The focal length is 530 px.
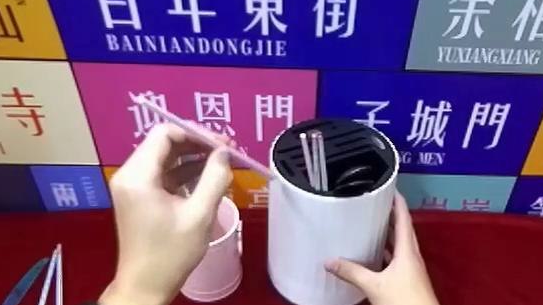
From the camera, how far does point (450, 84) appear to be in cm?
68.2

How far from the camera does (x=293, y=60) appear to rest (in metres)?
0.669

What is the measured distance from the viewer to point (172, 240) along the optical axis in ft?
1.361

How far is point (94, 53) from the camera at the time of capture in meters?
0.677

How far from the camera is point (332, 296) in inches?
25.23

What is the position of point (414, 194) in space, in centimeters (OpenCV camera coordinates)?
(22.2, 6.5, 80.1)

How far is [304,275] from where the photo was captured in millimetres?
631

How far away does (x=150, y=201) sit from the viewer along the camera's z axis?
410 millimetres

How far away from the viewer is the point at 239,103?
715 mm

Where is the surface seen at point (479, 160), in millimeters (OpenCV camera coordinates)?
(305, 11, 754)

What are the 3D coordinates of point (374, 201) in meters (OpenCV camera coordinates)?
(0.112, 0.054, 0.565)

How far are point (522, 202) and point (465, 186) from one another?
100 millimetres

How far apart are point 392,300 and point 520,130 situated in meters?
0.332

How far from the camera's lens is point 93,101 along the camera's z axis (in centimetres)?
72.3
